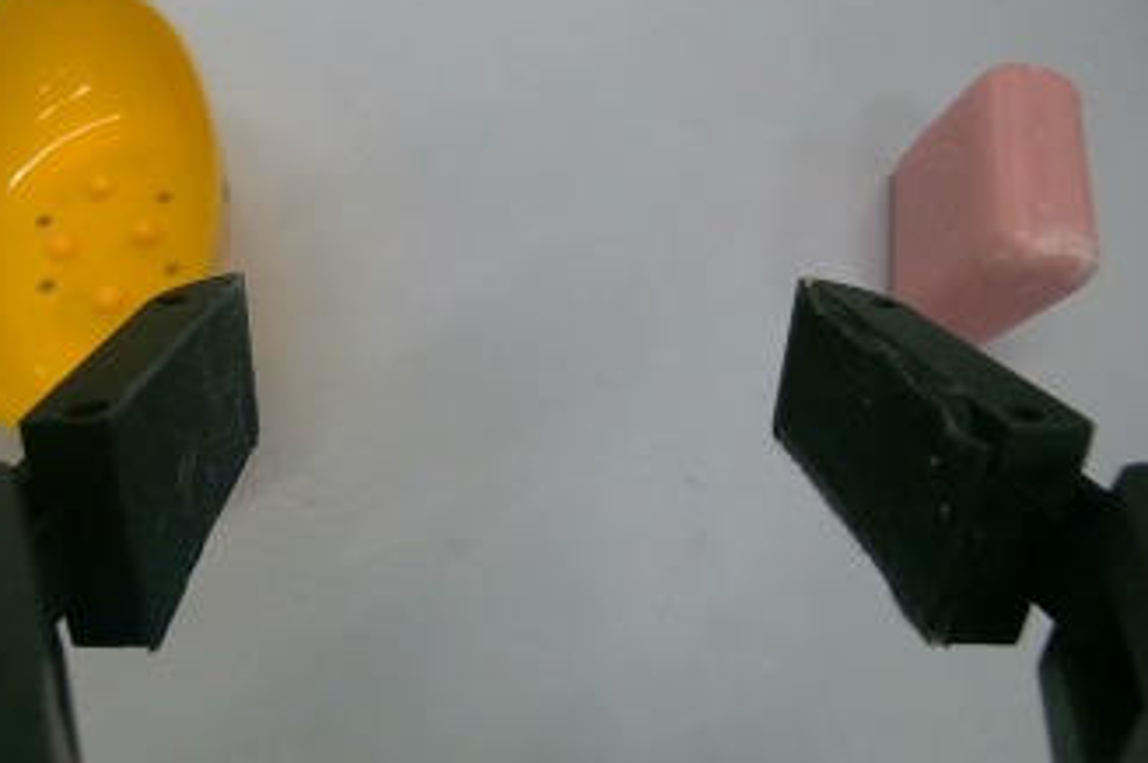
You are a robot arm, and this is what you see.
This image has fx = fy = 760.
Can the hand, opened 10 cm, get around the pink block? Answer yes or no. yes
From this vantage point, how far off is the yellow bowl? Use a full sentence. The yellow bowl lies at roughly 20.3 cm from the camera.
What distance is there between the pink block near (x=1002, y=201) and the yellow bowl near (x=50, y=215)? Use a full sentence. From the pink block to the yellow bowl it is 25.8 cm.
